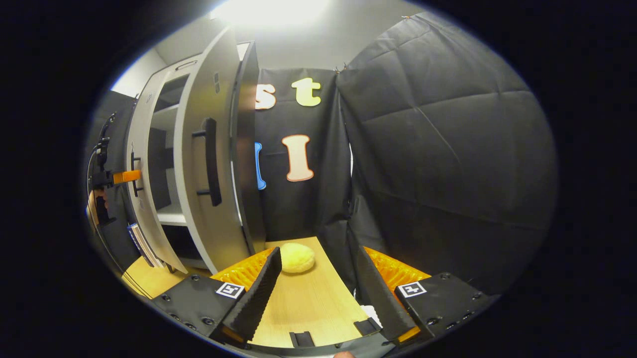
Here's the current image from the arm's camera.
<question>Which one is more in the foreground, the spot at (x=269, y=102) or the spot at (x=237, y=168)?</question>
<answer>the spot at (x=237, y=168)</answer>
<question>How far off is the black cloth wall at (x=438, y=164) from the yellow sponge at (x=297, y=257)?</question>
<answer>roughly 26.1 inches</answer>
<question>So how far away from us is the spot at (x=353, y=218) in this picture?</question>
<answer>roughly 40.5 inches</answer>
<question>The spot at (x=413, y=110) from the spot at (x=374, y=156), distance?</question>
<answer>roughly 13.3 inches</answer>
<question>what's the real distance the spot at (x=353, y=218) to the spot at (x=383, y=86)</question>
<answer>roughly 35.1 inches</answer>
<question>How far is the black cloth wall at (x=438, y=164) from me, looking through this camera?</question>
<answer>roughly 15.0 inches</answer>
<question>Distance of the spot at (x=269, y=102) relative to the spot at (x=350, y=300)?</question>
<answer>roughly 49.8 inches</answer>
